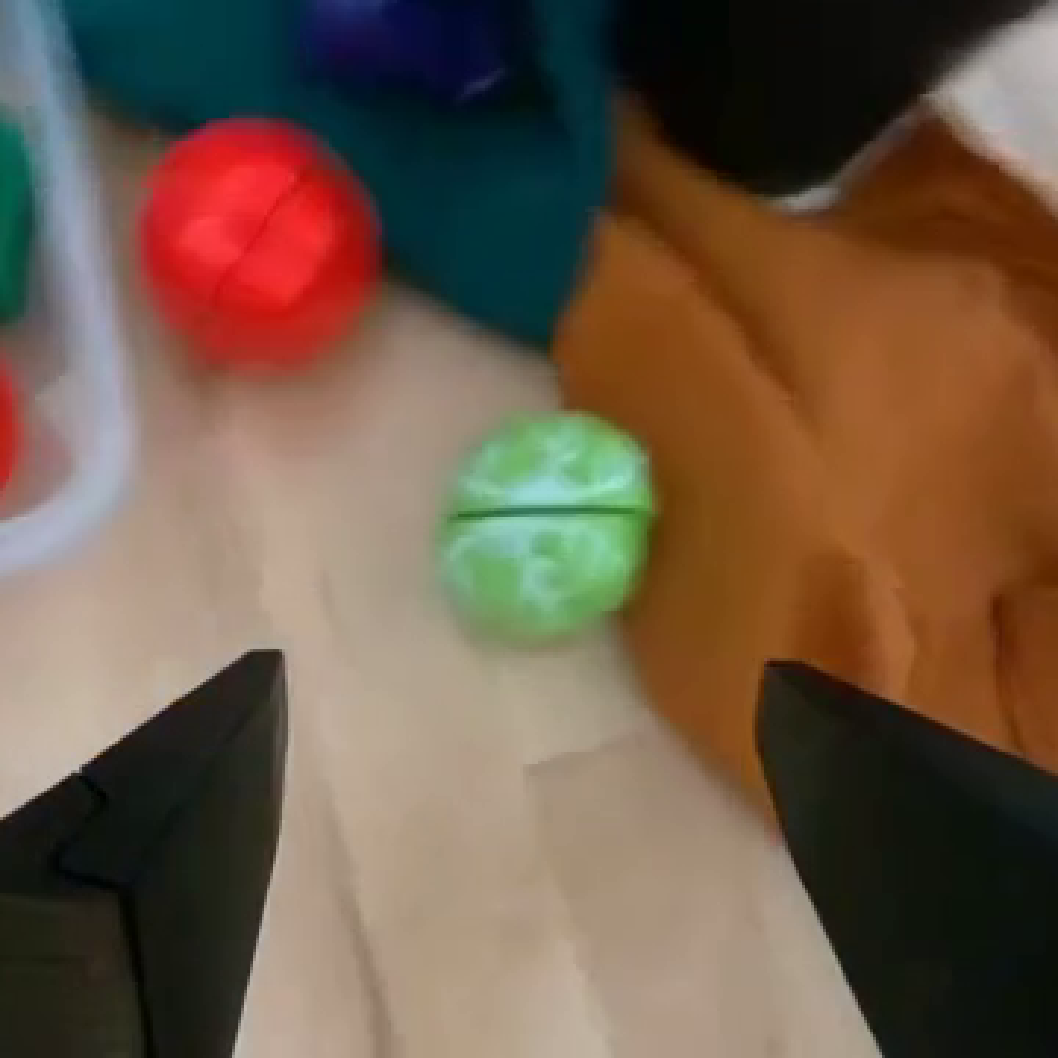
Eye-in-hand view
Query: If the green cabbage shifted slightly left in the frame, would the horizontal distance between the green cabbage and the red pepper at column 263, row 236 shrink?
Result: Yes.
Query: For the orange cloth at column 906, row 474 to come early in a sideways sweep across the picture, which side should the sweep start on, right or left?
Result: Right.
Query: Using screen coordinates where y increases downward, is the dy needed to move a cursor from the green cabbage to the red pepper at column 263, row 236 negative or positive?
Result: Negative.
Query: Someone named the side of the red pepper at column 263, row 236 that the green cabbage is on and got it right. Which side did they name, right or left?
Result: Right.
